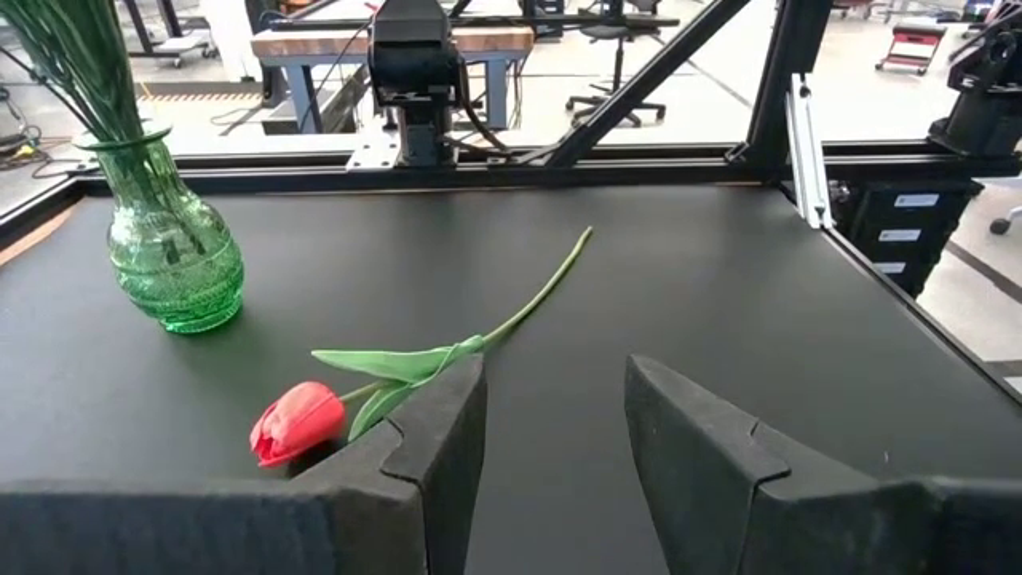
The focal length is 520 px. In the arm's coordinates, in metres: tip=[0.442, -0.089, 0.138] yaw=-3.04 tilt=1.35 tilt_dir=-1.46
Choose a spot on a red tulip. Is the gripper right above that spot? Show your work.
Red tulip: at (301, 419)
Where the gripper would land: below the picture
Offset right in the picture: about -0.118 m
Offset up in the picture: about 0.097 m
Picture right, in the arm's axes = (cos(yaw), sin(yaw)) = (cos(-3.04), sin(-3.04)) = (-0.995, -0.101)
Picture up, in the arm's axes = (-sin(yaw), cos(yaw)) = (0.101, -0.995)
Move = offset right * picture right + offset up * picture up = -0.118 * (-0.995, -0.101) + 0.097 * (0.101, -0.995) = (0.127, -0.085) m
Goal = tip + move = (0.442, -0.089) + (0.127, -0.085) = (0.569, -0.174) m
Distance to move = sqrt(0.127^2 + (-0.085)^2) = 0.153 m
Lined up (within 0.02 m)? 0.153 >= 0.02, so no
